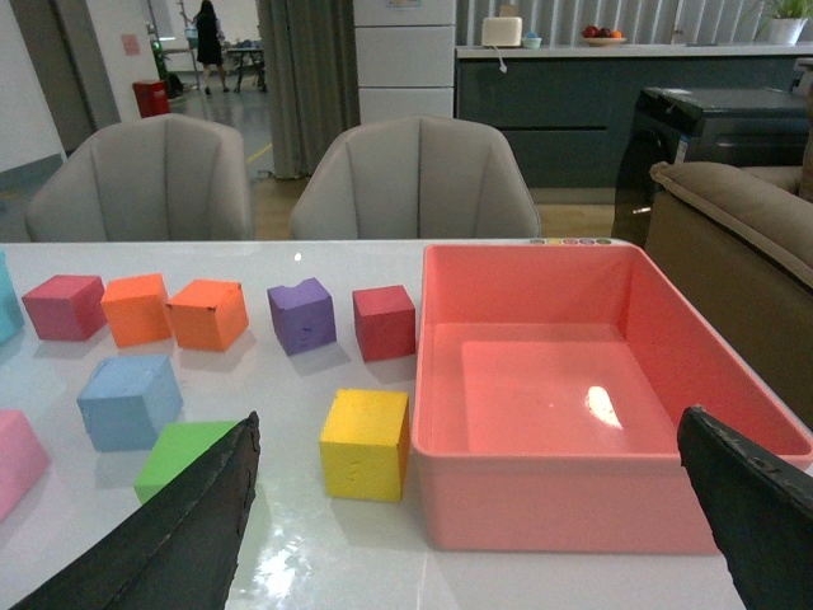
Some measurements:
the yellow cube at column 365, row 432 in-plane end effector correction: 0.04 m left, 0.20 m down
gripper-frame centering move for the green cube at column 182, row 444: 0.17 m left, 0.20 m down
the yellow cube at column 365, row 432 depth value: 0.38 m
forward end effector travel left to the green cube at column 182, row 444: 0.19 m
